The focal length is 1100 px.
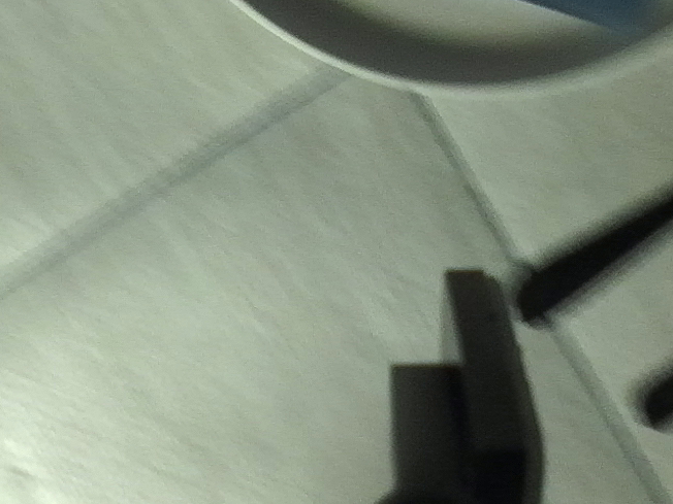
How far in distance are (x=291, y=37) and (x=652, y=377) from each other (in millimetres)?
186

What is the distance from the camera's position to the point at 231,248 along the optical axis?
41.5cm

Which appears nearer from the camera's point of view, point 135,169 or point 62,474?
point 135,169

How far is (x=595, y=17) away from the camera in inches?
13.86

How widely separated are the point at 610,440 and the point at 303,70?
0.184 metres

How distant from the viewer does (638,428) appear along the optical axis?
1.393 feet

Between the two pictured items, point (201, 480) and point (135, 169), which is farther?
point (201, 480)

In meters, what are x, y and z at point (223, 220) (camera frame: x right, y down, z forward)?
(-0.041, -0.012, 0.413)

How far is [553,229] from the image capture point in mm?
407

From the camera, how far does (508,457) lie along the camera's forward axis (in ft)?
0.365

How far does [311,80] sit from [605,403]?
166 millimetres

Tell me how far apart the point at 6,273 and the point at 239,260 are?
8.9cm

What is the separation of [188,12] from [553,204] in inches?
5.80

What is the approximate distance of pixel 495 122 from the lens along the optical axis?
399 mm

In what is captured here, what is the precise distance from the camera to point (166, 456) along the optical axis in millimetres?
438

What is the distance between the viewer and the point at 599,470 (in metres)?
0.430

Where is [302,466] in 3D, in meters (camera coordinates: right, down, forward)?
(-0.013, 0.085, 0.436)

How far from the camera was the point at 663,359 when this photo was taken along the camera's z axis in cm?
41.7

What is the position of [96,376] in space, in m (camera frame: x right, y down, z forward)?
(-0.093, 0.049, 0.431)

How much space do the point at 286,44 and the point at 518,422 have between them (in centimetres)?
29.6
